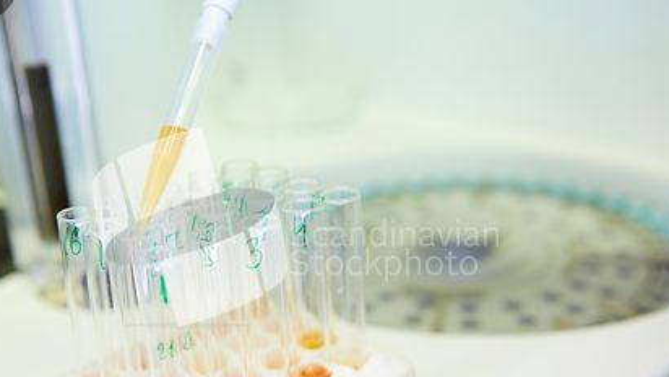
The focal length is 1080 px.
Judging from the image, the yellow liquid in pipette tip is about 4 centimeters long.
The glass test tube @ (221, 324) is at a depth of 41 centimeters.
